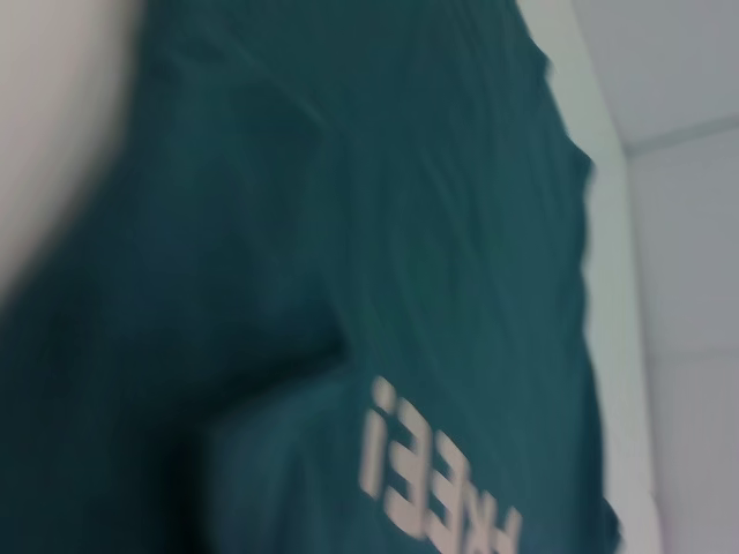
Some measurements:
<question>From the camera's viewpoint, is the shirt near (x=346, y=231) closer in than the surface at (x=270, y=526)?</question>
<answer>Nope.</answer>
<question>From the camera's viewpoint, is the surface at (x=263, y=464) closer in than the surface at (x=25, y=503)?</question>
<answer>Nope.</answer>
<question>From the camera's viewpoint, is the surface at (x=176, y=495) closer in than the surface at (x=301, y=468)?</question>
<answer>Yep.</answer>
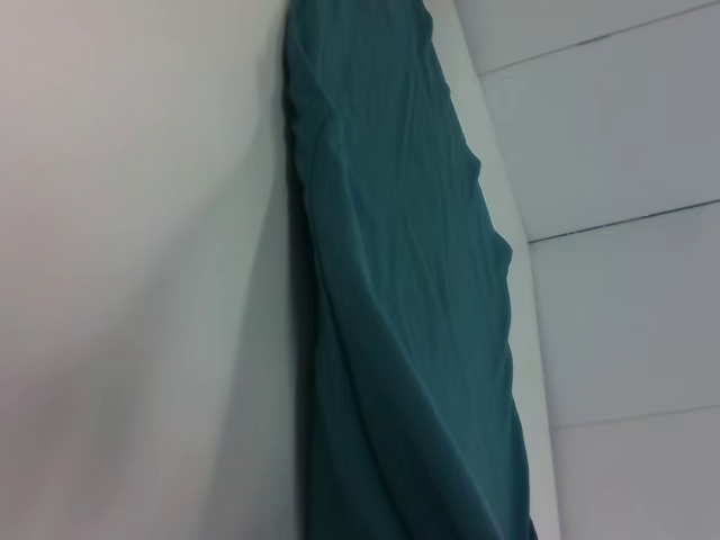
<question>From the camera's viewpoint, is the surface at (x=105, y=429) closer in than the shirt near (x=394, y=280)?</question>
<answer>Yep.</answer>
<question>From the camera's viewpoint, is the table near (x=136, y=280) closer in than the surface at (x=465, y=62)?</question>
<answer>Yep.</answer>
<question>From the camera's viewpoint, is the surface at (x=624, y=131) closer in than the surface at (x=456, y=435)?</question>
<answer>Nope.</answer>
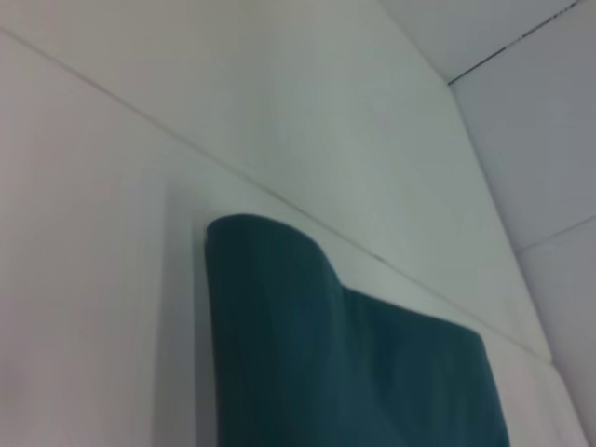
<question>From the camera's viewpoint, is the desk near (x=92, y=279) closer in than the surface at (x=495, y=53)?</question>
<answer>Yep.</answer>
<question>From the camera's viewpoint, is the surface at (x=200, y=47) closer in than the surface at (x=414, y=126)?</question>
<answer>Yep.</answer>
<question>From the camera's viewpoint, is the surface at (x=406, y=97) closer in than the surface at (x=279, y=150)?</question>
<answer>Nope.</answer>
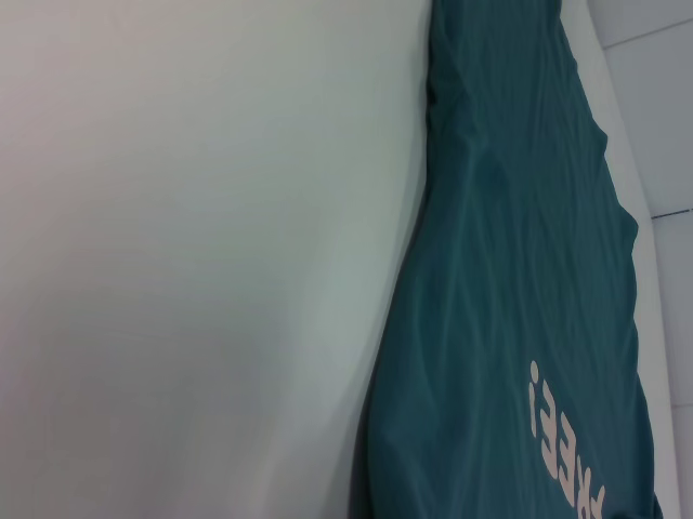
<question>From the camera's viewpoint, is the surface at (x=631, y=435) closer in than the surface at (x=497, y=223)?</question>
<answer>Nope.</answer>
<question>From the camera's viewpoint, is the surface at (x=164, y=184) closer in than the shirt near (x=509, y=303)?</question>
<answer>Yep.</answer>
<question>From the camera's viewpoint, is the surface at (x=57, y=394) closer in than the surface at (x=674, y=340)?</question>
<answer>Yep.</answer>
